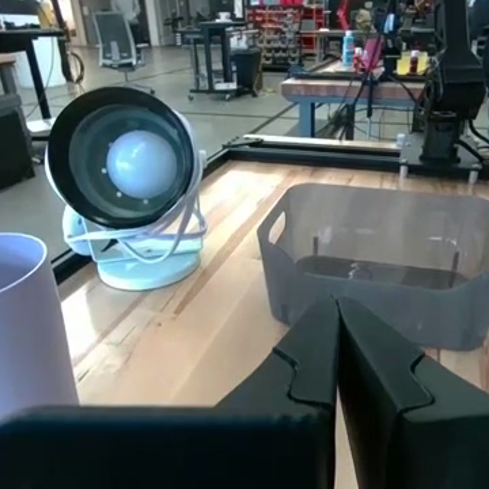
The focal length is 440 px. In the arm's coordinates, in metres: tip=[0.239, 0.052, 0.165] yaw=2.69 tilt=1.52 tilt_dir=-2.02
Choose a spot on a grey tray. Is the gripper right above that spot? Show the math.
Grey tray: at (389, 265)
Where the gripper would land: below the image
Gap right in the image ≈ 0.085 m
Gap up in the image ≈ 0.328 m
Image right, in the arm's axes = (cos(yaw), sin(yaw)) = (cos(2.69), sin(2.69)) = (-0.900, 0.436)
Image up, in the arm's axes = (-sin(yaw), cos(yaw)) = (-0.436, -0.900)
Move = gap right · image right + gap up · image up = 0.085 · (-0.900, 0.436) + 0.328 · (-0.436, -0.900) = (-0.220, -0.258) m
New position = tip + move = (0.239, 0.052) + (-0.220, -0.258) = (0.019, -0.206) m
Distance to move = √((-0.220)² + (-0.258)²) = 0.339 m
Lined up (within 0.02 m)? 0.339 ≥ 0.02, so no
